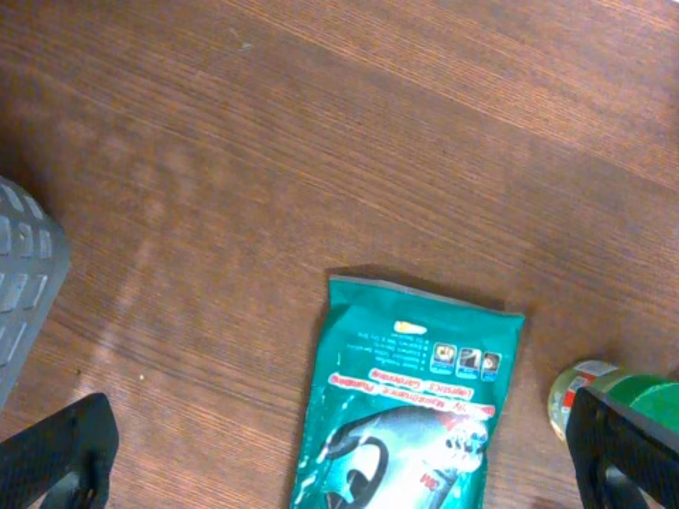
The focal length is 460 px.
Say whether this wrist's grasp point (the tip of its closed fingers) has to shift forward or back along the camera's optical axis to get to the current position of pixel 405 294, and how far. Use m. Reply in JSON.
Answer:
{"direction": "forward", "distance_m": 0.228}

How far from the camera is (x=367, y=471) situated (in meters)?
0.311

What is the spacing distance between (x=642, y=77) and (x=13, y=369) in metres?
0.511

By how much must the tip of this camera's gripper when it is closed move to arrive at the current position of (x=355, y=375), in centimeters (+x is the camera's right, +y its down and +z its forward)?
(1.1, 4.9, 22.1)

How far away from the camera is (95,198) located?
0.337m

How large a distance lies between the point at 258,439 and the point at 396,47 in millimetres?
311

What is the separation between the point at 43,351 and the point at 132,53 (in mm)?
229

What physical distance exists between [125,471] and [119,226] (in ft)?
0.568

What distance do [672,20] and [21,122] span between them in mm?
516

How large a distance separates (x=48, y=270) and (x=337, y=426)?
0.215 m

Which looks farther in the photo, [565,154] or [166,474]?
[565,154]

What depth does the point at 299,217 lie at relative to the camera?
341 millimetres

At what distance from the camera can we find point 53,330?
0.328m

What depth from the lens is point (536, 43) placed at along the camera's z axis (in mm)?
361

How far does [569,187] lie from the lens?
1.151 feet

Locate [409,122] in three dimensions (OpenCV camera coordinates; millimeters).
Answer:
(54, -101, 351)

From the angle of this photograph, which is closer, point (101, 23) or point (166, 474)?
point (166, 474)

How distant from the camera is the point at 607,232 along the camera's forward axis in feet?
1.143

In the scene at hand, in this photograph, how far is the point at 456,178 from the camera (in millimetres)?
348

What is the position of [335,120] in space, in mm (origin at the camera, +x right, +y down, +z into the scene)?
(-2, -101, 349)

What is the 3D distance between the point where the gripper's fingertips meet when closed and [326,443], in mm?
240

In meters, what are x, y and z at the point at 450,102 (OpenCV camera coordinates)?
(0.086, -0.118, 0.354)

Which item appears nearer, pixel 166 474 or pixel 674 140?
pixel 166 474

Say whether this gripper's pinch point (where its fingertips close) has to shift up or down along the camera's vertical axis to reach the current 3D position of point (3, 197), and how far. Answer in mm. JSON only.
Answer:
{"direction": "up", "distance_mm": 64}

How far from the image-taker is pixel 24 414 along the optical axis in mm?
322
